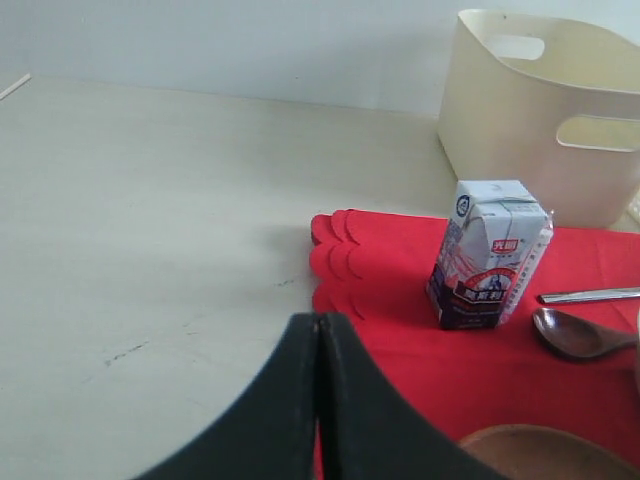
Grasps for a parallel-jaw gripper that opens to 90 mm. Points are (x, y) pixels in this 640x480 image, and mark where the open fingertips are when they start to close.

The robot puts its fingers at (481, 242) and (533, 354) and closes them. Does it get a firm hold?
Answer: No

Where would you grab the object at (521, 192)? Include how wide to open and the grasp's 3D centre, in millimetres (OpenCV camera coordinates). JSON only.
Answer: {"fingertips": [[431, 210], [561, 257]], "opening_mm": 85, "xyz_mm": [115, 10, 324]}

